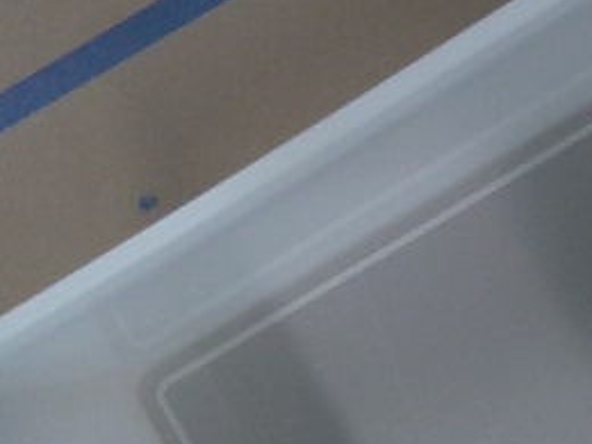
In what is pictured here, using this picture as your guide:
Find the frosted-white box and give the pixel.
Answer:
[285, 219]

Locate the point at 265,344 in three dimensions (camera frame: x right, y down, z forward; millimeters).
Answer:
(-8, 33, 285)

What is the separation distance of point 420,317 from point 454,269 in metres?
0.015

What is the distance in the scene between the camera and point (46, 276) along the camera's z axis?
0.299 meters

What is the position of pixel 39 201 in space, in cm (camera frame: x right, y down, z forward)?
(-7.2, -0.5, 30.1)

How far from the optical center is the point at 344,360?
0.921 ft

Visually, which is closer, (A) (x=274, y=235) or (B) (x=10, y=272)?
(A) (x=274, y=235)

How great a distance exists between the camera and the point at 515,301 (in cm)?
27.3

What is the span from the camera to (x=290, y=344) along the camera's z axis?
284 mm

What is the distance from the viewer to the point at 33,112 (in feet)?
0.996

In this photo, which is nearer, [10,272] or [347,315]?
[347,315]

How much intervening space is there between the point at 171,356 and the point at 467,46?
5.58 inches

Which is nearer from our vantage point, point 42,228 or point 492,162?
point 492,162

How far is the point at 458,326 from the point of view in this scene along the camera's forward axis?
276 millimetres

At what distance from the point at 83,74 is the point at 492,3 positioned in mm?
113

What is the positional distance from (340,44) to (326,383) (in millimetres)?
91

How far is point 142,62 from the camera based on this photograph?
29.8cm

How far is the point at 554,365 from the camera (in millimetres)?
270
